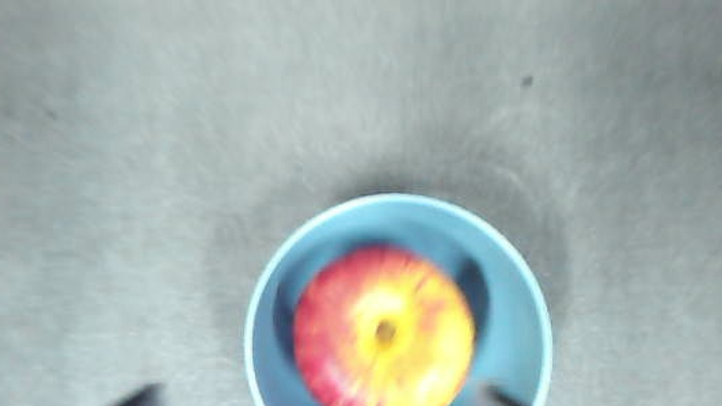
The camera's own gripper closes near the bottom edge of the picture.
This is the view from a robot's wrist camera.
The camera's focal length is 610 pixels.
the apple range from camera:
24 cm
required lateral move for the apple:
right
